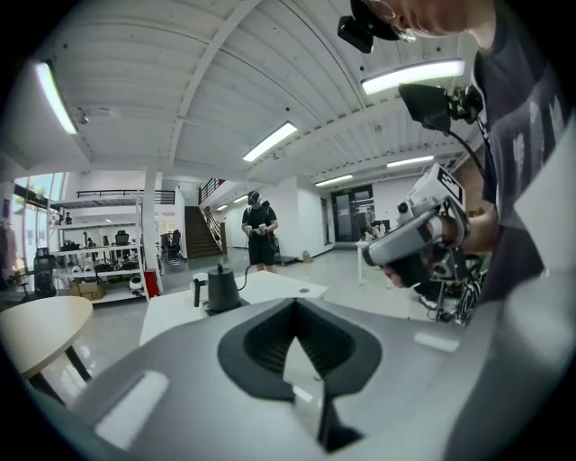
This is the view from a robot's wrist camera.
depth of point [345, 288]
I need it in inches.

Looks like 86.0 in.

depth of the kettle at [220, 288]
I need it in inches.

Looks like 18.0 in.

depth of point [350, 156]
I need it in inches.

Looks like 123.9 in.

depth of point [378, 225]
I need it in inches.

Looks like 108.3 in.

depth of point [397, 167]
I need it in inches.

Looks like 133.0 in.

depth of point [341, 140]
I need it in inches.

Looks like 97.5 in.

